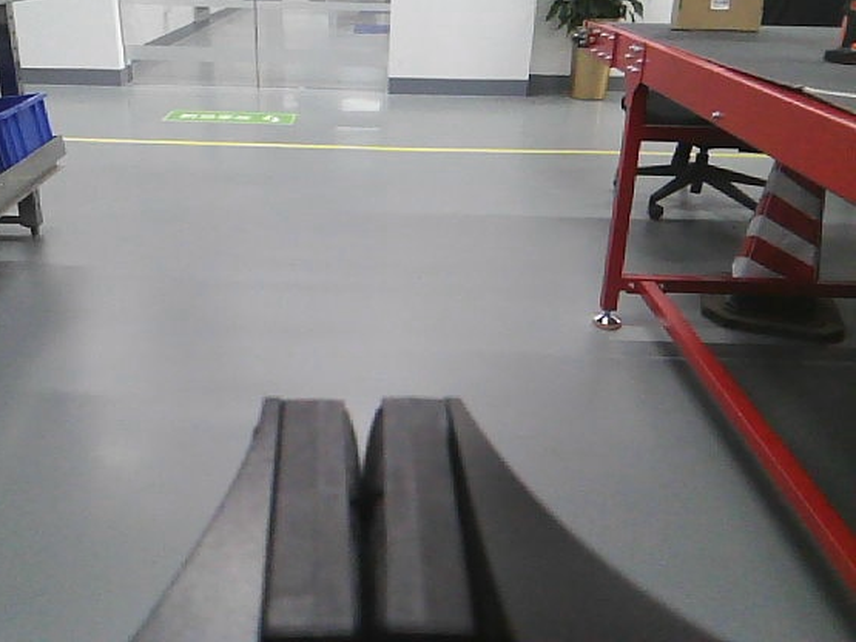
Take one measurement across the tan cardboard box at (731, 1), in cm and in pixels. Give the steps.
True span ≈ 25.9 cm
Edges: (675, 0), (763, 2)
Apparent span = √((763 − 675)² + (2 − 0)²) = 88 px
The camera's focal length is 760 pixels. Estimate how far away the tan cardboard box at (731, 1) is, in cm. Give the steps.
Depth = focal length × true span ÷ apparent span = 760 × 25.9 ÷ 88 = 223.7 cm
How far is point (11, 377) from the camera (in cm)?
183.8
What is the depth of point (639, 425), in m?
1.713
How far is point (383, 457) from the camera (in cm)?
10.0
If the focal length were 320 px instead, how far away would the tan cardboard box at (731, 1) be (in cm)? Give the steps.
Depth = focal length × true span ÷ apparent span = 320 × 25.9 ÷ 88 = 94.2 cm
